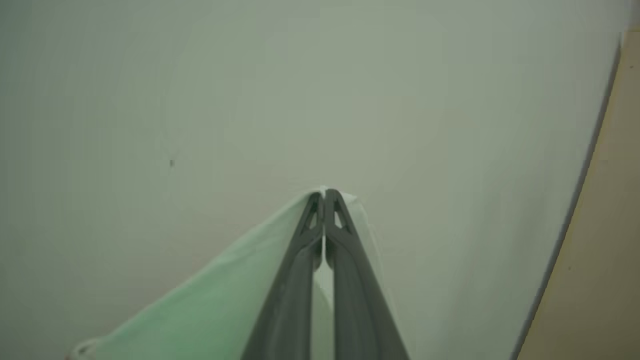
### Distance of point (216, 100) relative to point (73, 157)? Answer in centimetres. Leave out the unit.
14.9

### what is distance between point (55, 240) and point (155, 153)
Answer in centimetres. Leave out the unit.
12.3

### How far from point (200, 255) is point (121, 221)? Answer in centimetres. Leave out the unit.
9.0

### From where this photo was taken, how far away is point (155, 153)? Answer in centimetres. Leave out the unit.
25.1

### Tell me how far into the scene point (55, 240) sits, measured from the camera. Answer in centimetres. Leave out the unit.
21.6

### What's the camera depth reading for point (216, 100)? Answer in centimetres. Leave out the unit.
28.0

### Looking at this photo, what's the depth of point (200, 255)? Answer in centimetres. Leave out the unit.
29.0

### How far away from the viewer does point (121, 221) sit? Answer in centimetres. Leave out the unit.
24.3

